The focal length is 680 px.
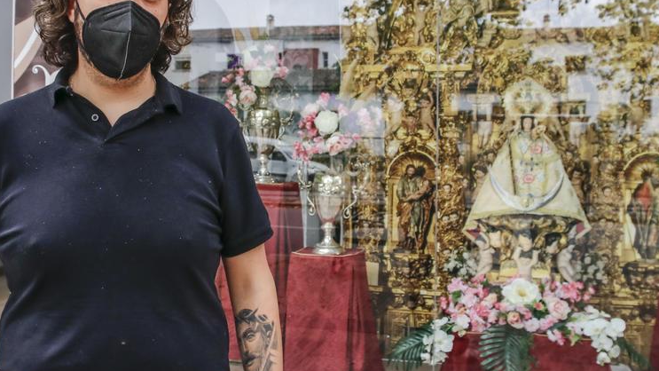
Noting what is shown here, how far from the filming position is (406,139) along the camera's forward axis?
4350 millimetres

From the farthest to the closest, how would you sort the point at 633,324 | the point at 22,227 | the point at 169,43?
the point at 633,324, the point at 169,43, the point at 22,227

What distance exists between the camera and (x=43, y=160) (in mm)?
1326

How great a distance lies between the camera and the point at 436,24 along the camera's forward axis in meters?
4.39

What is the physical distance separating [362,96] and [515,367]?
186cm

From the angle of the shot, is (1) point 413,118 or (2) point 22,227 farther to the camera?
(1) point 413,118

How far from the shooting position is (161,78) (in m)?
1.49

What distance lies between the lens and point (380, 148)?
436 centimetres

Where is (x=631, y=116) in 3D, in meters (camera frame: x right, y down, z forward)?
(1.80, -0.41, 4.10)

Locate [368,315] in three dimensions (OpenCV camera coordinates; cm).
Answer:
(23, 75, 404)

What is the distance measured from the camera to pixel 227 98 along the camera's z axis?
4.24 meters

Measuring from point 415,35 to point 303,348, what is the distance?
207 centimetres

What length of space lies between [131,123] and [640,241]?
3497 millimetres

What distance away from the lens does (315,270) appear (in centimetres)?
396

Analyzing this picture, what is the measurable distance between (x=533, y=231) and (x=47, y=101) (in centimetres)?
329

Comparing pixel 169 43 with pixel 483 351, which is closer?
pixel 169 43

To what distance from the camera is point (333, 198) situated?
413 cm

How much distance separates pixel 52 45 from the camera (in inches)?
60.4

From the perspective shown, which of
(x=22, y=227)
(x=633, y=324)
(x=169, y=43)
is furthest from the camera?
(x=633, y=324)

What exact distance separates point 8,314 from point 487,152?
3.35 metres

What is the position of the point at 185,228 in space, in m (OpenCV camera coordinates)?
(-0.28, 0.08, 1.32)

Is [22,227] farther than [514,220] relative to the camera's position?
No

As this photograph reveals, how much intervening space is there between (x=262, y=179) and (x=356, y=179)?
0.60 m
